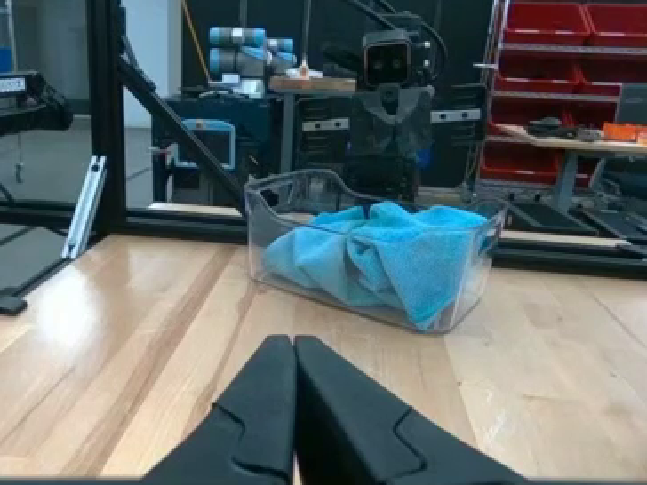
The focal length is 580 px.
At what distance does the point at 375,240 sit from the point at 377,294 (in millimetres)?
53

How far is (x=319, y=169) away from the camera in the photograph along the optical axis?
699mm

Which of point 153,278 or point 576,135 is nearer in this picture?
point 153,278

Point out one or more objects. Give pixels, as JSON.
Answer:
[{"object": "clear basket", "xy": [283, 222]}]

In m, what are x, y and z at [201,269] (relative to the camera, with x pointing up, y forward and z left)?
(-0.031, 0.660, 0.144)

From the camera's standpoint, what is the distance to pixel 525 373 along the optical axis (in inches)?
19.44

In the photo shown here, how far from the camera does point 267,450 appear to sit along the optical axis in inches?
2.46

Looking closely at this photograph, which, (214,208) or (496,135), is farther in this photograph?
(496,135)

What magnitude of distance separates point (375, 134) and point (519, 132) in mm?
2843

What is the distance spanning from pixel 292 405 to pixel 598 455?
39.0cm

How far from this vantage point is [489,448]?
39.4cm

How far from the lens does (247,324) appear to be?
21.04 inches

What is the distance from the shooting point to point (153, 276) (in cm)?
62.4

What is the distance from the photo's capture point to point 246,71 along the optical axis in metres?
2.593

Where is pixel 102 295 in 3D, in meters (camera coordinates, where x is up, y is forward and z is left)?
(-0.055, 0.565, 0.228)

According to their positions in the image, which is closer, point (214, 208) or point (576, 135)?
point (214, 208)

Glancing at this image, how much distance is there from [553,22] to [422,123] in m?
3.632

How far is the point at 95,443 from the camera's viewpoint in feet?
1.145
